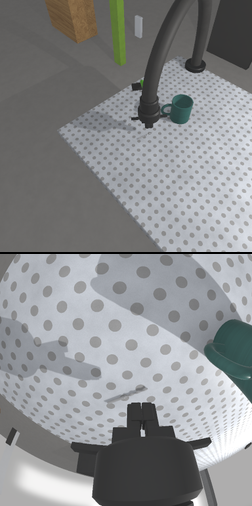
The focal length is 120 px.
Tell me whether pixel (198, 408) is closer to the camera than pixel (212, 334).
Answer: No.
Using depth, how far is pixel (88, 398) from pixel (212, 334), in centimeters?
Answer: 17 cm.
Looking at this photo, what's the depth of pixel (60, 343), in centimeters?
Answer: 11 cm.
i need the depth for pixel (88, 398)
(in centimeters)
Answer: 16 cm.
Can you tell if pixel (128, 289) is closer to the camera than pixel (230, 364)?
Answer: No.
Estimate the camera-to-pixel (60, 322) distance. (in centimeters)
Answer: 10 cm.
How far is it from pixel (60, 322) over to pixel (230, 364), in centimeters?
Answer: 15 cm.
